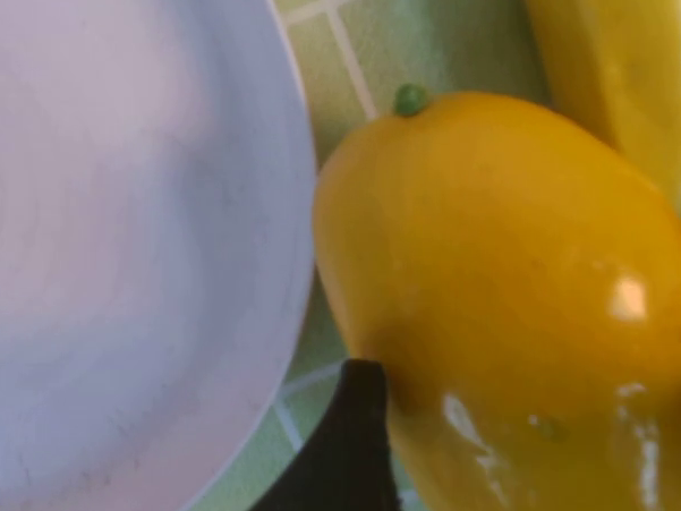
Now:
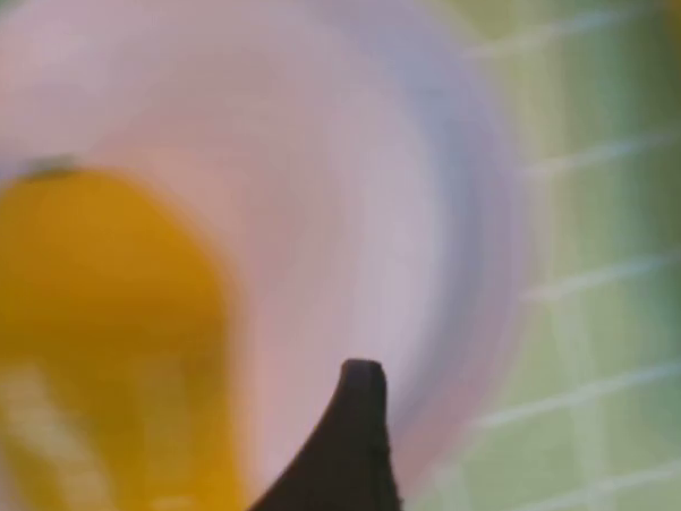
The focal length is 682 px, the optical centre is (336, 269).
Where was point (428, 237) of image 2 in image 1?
[157, 108]
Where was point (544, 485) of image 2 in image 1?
hidden
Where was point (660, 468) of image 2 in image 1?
hidden
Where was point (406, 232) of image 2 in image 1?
[125, 103]
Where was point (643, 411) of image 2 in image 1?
hidden
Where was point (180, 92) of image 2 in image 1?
out of view
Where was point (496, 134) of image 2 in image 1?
out of view
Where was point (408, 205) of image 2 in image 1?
[121, 63]
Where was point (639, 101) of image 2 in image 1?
out of view
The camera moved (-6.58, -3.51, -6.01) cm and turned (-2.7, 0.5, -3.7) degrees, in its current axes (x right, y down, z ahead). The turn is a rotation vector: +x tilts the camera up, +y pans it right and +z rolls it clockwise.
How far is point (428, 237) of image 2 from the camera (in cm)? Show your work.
Same point in image 1: (157, 108)
Lens distortion: small
With the camera's turn undone = (157, 108) rotated by (2.7, -0.5, 3.7) degrees = (160, 62)
Shift in x = 160 - 428 = -268 px
Pixels from centre = 160 - 336 = -176 px
Depth = (focal length · move right - pixels from centre · move ahead) / shift = (682 · (-6.58) - (-176) · (-6.01)) / (-268) = (-4487.56 - 1057.76) / (-268) = -5545.32 / (-268) = 20.7 cm
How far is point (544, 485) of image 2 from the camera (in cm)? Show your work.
Same point in image 1: hidden, so can't triangulate
Depth by eye ≈ 23.7 cm
